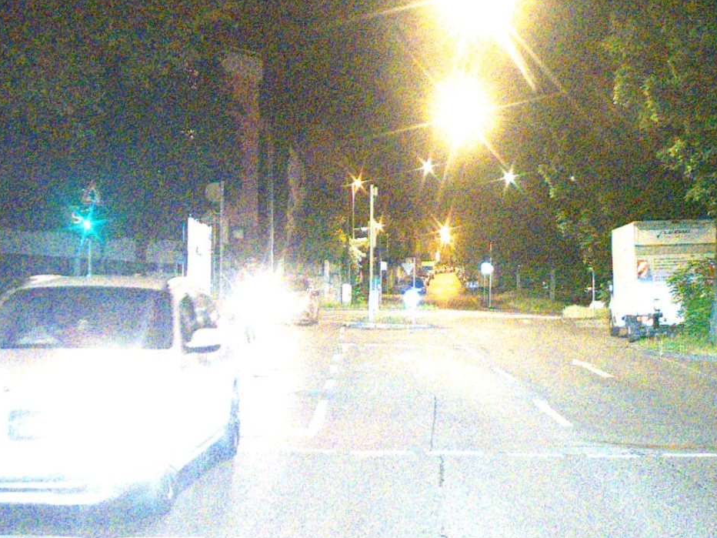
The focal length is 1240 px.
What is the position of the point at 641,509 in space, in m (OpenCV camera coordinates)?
(1.95, 1.58, 8.42)

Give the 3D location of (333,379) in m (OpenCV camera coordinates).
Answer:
(-0.37, 1.63, 19.23)

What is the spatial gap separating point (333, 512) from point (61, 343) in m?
2.98

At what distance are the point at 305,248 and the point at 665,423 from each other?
2335 inches

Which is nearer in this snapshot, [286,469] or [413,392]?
[286,469]

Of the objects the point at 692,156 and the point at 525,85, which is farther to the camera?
the point at 525,85

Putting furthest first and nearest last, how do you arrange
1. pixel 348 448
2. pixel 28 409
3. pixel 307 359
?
pixel 307 359, pixel 348 448, pixel 28 409

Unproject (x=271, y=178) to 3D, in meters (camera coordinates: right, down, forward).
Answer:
(-4.79, -4.77, 69.49)

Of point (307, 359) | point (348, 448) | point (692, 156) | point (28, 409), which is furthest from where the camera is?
point (692, 156)

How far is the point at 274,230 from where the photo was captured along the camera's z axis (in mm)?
69434

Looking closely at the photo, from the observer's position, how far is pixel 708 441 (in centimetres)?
1221

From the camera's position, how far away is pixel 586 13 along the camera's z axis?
43198 mm

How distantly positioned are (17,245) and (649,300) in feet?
117

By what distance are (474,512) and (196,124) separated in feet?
143

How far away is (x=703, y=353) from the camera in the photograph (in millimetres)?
25172

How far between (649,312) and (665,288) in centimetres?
73

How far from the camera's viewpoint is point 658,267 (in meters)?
31.1

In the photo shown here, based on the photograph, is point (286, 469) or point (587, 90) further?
point (587, 90)

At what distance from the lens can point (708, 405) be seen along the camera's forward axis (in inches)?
630

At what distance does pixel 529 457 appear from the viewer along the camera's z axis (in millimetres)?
10979

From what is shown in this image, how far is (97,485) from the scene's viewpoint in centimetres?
819

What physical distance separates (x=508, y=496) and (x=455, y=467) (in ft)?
5.05

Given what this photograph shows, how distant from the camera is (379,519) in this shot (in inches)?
318
